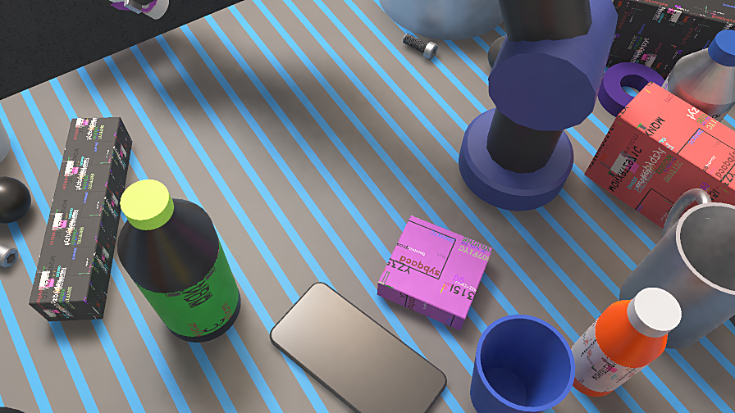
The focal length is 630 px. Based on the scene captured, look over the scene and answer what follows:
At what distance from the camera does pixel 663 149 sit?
0.53m

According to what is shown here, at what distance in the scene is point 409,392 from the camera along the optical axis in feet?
1.65

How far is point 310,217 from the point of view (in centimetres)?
59.4

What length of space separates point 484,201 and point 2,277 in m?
0.44

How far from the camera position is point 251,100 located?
2.188 feet

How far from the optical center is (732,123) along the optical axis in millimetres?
663

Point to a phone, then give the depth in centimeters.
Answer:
(356, 356), 51.8 centimeters

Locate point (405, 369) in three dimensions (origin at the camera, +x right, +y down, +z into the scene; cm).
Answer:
(3.1, 13.3, 51.3)

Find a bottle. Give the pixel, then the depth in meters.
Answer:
[623,341], 0.428 meters

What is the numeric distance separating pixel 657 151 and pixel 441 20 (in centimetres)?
27.7

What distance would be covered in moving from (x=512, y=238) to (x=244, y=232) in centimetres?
25.0

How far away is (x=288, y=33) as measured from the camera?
0.72 metres

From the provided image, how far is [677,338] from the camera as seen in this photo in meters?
0.52

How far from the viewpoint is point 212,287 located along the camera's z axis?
46.6 centimetres

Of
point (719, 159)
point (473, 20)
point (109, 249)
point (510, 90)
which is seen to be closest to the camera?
point (510, 90)

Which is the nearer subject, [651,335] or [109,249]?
[651,335]

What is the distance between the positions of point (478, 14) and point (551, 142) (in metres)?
0.21

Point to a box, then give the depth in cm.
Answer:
(434, 272), 53.6 cm

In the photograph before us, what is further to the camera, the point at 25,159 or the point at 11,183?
the point at 25,159

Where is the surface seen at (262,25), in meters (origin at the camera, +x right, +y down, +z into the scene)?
(-0.121, -0.208, 0.724)
